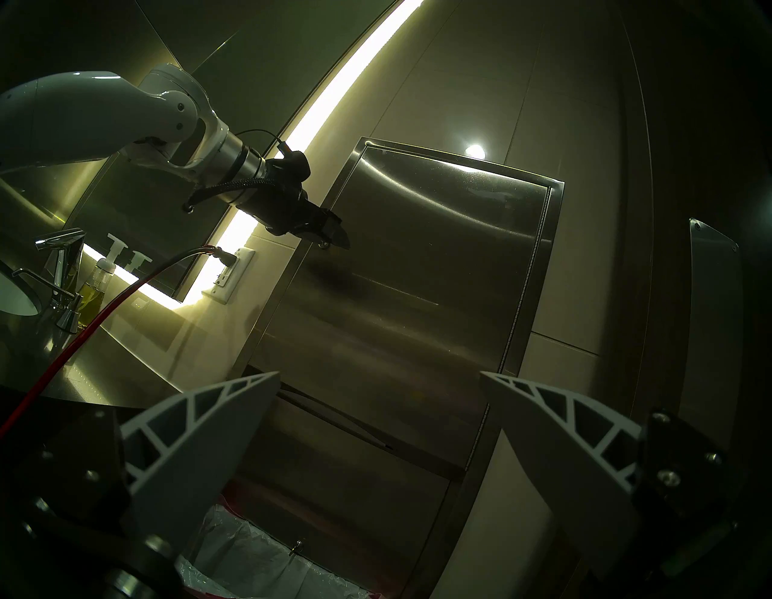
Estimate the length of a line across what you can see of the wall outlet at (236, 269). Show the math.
Real size ≈ 12.6 cm
Edge pixels: (213, 299), (253, 249)
Size in the image = √((253 - 213)² + (299 - 249)²) = 64 px
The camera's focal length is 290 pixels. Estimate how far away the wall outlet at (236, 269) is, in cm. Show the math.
Distance = focal length × real size / size in the image = 290 × 12.6 / 64 = 57.1 cm
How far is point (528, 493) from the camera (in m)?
0.370
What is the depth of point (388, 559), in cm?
38.7
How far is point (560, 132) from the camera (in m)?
0.569
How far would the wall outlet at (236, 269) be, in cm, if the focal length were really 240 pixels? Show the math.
Distance = focal length × real size / size in the image = 240 × 12.6 / 64 = 47.2 cm
